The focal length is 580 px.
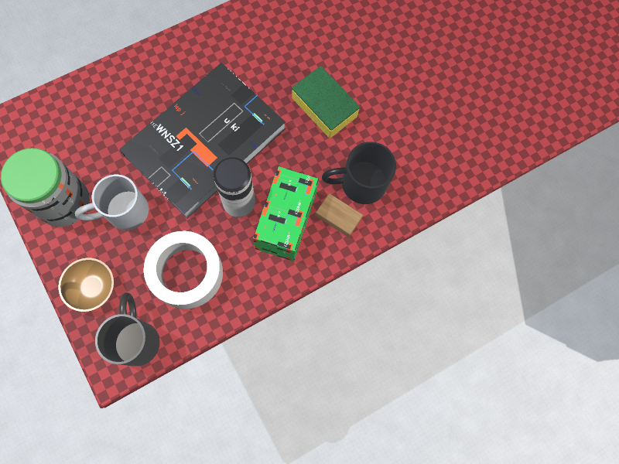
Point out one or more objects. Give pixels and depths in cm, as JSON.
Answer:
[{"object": "sponge", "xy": [325, 101], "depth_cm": 95.8}, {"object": "jar", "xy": [44, 186], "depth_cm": 80.4}, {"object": "block", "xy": [339, 215], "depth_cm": 92.6}, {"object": "book", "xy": [202, 138], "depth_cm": 94.4}]

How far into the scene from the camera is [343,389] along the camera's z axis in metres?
1.59

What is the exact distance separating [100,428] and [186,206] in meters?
0.92

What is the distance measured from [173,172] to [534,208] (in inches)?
48.04

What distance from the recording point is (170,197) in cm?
91.5

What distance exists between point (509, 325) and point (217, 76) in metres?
1.13

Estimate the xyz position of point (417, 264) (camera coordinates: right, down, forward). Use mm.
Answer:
(316, 96, 1689)

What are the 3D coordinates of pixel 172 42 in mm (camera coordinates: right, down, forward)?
(-242, -335, 1017)

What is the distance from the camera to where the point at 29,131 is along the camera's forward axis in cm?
96.3

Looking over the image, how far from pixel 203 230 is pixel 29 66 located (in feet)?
4.04

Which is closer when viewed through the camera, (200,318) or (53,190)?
(53,190)

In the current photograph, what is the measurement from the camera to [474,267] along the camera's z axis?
66.70 inches

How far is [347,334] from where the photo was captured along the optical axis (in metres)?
1.63

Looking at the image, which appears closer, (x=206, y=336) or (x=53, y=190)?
(x=53, y=190)

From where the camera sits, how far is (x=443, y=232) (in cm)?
171.8

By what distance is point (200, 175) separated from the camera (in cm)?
92.7

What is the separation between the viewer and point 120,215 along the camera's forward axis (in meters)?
0.85

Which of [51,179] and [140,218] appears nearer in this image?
[51,179]
